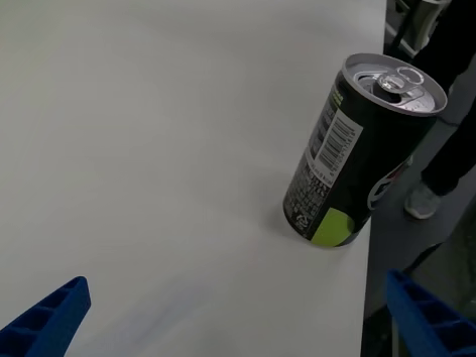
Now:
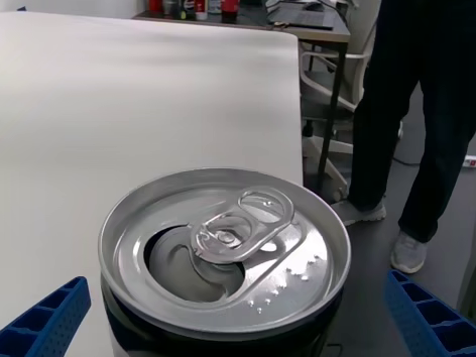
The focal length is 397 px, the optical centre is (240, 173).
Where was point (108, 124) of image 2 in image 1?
[234, 17]
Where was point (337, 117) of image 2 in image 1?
hidden
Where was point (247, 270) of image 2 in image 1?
[402, 98]
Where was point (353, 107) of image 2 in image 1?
[413, 53]
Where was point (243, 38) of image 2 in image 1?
out of view
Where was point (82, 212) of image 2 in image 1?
[228, 77]
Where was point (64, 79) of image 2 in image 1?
out of view
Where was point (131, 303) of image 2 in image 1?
[365, 93]
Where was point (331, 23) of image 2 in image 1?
out of view
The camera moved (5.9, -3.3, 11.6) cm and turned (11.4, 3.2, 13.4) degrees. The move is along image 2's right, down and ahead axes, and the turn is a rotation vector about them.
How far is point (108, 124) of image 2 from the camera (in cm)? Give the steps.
Match in image 1: (234, 17)
Lens distortion: small
Without the rotation = (234, 17) rotated by (-11.4, -3.2, -13.4) degrees = (187, 109)
Shift in x = 187 − 108 = 79 px
Pixels from centre = 187 − 240 = -53 px
Depth = (focal length × move right − pixels from centre × move ahead) ÷ shift = (397 × 5.9 − (-53) × 11.6) ÷ 79 = (2342.3 − (-614.8)) ÷ 79 = 2957.1 ÷ 79 = 37.4 cm
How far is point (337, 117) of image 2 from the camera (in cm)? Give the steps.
Match in image 1: hidden, so can't triangulate
Estimated depth ≈ 161.4 cm
